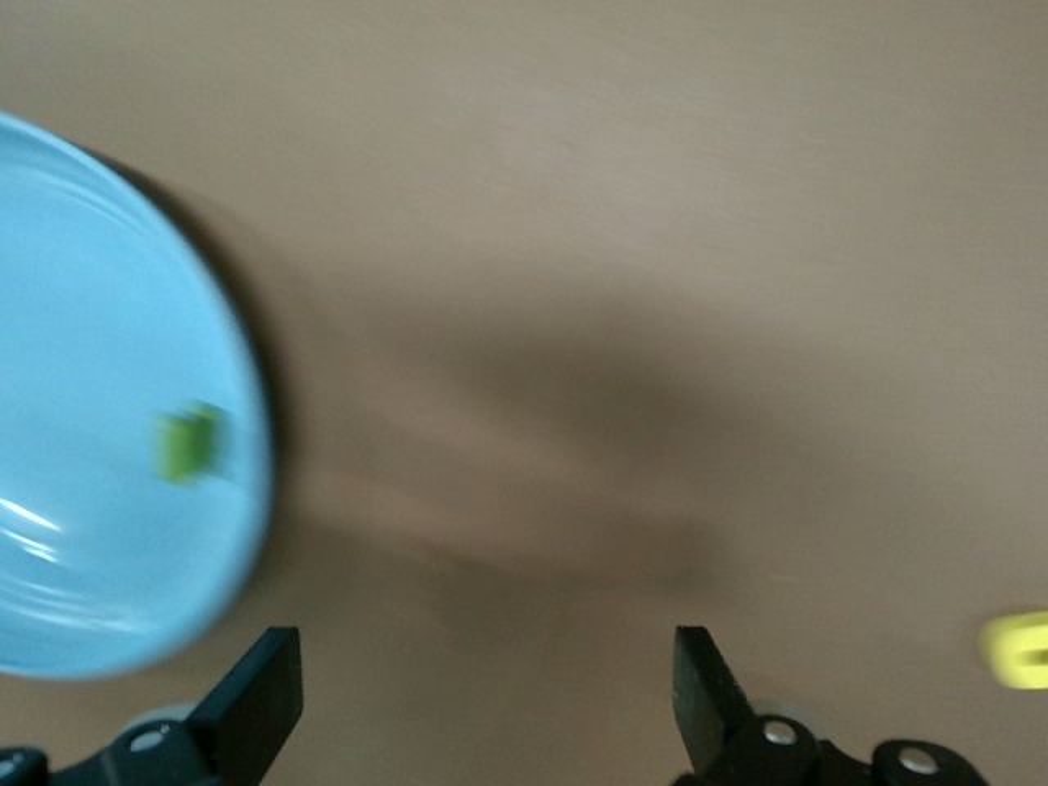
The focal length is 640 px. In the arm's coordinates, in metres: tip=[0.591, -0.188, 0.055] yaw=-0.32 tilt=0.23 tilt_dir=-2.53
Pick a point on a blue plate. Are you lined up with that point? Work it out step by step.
Blue plate: pixel (136, 495)
Where the gripper would land: (522, 531)
Gap right in the picture: about -0.141 m
Gap up in the picture: about 0.011 m
Picture right, in the arm's axes = (cos(yaw), sin(yaw)) = (cos(-0.32), sin(-0.32)) = (0.949, -0.315)
Picture up, in the arm's axes = (-sin(yaw), cos(yaw)) = (0.315, 0.949)
Move = gap right * picture right + gap up * picture up = -0.141 * (0.949, -0.315) + 0.011 * (0.315, 0.949) = (-0.130, 0.055) m
New position = tip + move = (0.591, -0.188) + (-0.130, 0.055) = (0.461, -0.133) m
Distance to move = sqrt((-0.130)^2 + 0.055^2) = 0.141 m
Lined up (within 0.02 m)? 0.141 >= 0.02, so no
